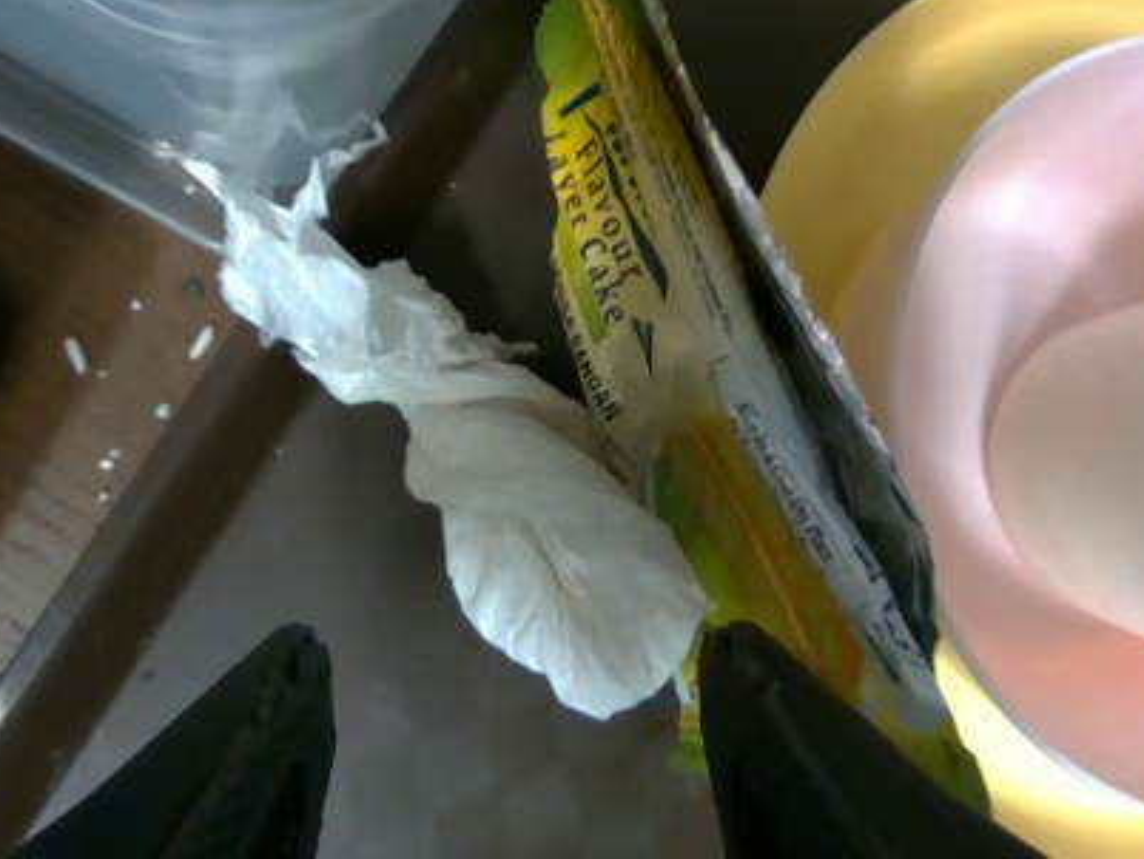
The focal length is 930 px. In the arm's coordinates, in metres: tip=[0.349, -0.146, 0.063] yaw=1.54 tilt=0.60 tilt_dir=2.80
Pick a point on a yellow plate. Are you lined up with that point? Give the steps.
Yellow plate: at (858, 120)
Going straight down, the gripper lands at: (422, 582)
Gap right in the picture: about 0.075 m
Gap up in the picture: about 0.084 m
Picture right, in the arm's axes = (cos(yaw), sin(yaw)) = (cos(1.54), sin(1.54)) = (0.031, 1.000)
Picture up, in the arm's axes = (-sin(yaw), cos(yaw)) = (-1.000, 0.031)
Move = gap right * picture right + gap up * picture up = 0.075 * (0.031, 1.000) + 0.084 * (-1.000, 0.031) = (-0.082, 0.078) m
New position = tip + move = (0.349, -0.146) + (-0.082, 0.078) = (0.267, -0.068) m
Length of the move = sqrt((-0.082)^2 + 0.078^2) = 0.113 m
Lined up (within 0.02 m)? 0.113 >= 0.02, so no
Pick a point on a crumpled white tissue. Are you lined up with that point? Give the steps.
Crumpled white tissue: at (476, 490)
Going straight down, the gripper lands at: (422, 582)
Gap right in the picture: about 0.003 m
Gap up in the picture: about 0.018 m
Picture right, in the arm's axes = (cos(yaw), sin(yaw)) = (cos(1.54), sin(1.54)) = (0.031, 1.000)
Picture up, in the arm's axes = (-sin(yaw), cos(yaw)) = (-1.000, 0.031)
Move = gap right * picture right + gap up * picture up = 0.003 * (0.031, 1.000) + 0.018 * (-1.000, 0.031) = (-0.018, 0.004) m
New position = tip + move = (0.349, -0.146) + (-0.018, 0.004) = (0.331, -0.142) m
Length of the move = sqrt((-0.018)^2 + 0.004^2) = 0.018 m
Lined up (within 0.02 m)? 0.018 < 0.02, so yes
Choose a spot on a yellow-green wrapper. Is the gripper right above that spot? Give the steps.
Yellow-green wrapper: at (658, 348)
Going straight down, the gripper lands at: (422, 582)
Gap right in the picture: about 0.032 m
Gap up in the picture: about 0.040 m
Picture right, in the arm's axes = (cos(yaw), sin(yaw)) = (cos(1.54), sin(1.54)) = (0.031, 1.000)
Picture up, in the arm's axes = (-sin(yaw), cos(yaw)) = (-1.000, 0.031)
Move = gap right * picture right + gap up * picture up = 0.032 * (0.031, 1.000) + 0.040 * (-1.000, 0.031) = (-0.039, 0.033) m
New position = tip + move = (0.349, -0.146) + (-0.039, 0.033) = (0.310, -0.113) m
Length of the move = sqrt((-0.039)^2 + 0.033^2) = 0.051 m
Lined up (within 0.02 m)? 0.051 >= 0.02, so no
